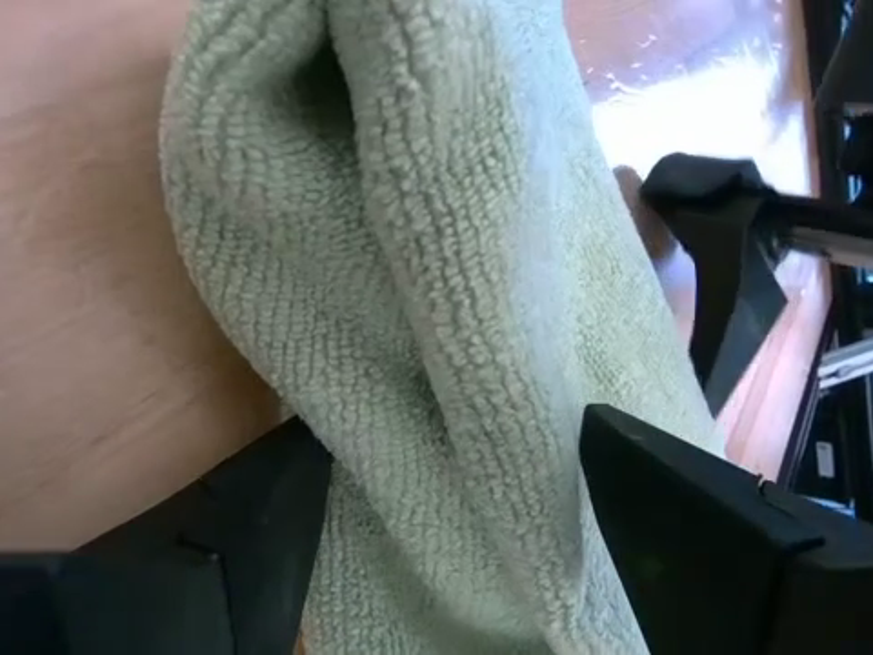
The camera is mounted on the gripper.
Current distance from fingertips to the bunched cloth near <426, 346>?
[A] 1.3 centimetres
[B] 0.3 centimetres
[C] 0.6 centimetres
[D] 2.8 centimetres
D
